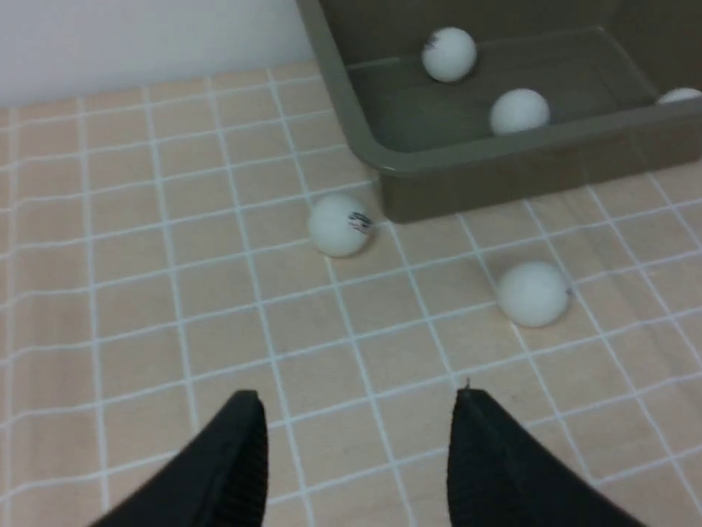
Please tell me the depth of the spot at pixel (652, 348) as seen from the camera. ~15.4 in.
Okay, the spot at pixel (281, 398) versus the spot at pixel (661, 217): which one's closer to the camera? The spot at pixel (281, 398).
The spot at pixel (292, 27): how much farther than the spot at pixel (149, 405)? ~6.4 in.
